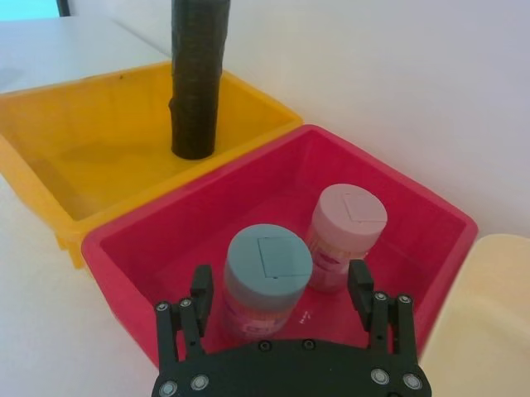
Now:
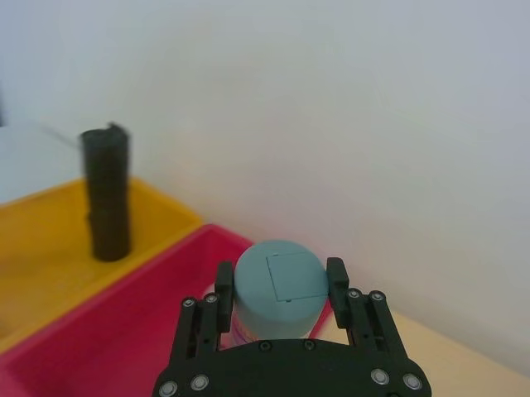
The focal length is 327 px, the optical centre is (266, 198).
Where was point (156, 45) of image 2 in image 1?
out of view
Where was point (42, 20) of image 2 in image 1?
out of view
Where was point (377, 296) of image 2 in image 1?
on the gripper
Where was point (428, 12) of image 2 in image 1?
out of view
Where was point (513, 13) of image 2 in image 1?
out of view
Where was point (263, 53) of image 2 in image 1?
out of view
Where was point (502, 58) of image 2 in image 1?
out of view
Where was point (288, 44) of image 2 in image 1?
out of view
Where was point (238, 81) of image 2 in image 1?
out of view
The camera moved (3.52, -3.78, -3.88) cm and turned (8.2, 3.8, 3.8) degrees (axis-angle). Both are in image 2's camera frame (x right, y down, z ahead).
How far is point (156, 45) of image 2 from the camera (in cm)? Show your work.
In image 1: out of view, so can't triangulate
Depth ~ 45.3 cm
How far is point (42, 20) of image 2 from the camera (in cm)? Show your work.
In image 1: out of view, so can't triangulate
Depth ~ 56.9 cm
